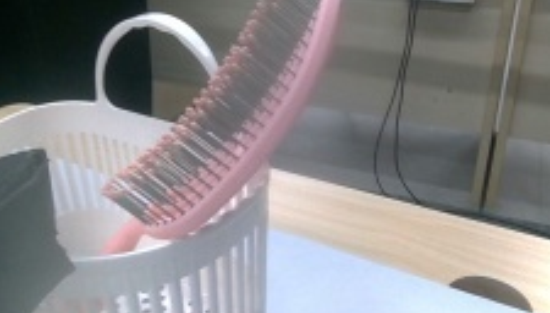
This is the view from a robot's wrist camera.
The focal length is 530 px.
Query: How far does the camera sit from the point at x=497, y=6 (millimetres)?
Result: The estimated depth of the point at x=497, y=6 from the camera is 1231 mm.
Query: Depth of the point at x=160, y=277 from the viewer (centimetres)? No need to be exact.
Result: In this image, the depth of the point at x=160, y=277 is roughly 19 cm.
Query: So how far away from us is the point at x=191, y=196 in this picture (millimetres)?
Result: The point at x=191, y=196 sits 186 mm from the camera.
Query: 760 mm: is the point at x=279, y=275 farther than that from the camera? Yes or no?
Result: No.
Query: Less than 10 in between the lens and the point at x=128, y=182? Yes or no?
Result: Yes.
